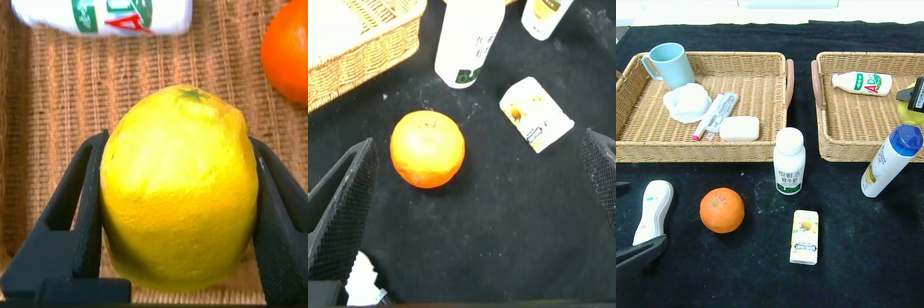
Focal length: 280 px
- Depth of the lemon seen at <178, 185> from the viewer? I need it in mm.
- Approx. 91 millimetres
- Identify whichever of point <185, 70> and point <276, 174> lies farther from the camera.
- Point <185, 70>
- Estimate depth: point <108, 122>. I need it in mm.
- Approx. 243 millimetres
- What's the distance from my viewpoint to point <105, 78>? I need it in mm.
- Approx. 249 millimetres
- How far from the camera would you say point <273, 83> is? I need it in mm.
- Approx. 202 millimetres
- Tell me the distance between the camera and point <98, 113>. I need it in mm.
- Approx. 246 millimetres
